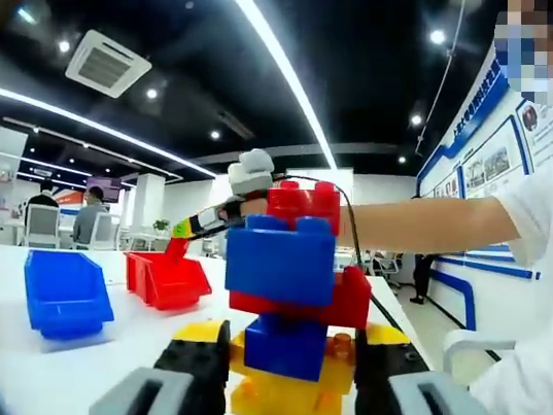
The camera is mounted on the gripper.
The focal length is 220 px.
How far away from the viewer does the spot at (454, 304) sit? Approximately 1.74 m.
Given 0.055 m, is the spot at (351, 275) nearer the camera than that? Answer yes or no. No.
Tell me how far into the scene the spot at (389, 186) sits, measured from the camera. About 4.47 m from the camera.
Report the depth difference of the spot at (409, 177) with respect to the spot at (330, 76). Around 2.02 m, I think.
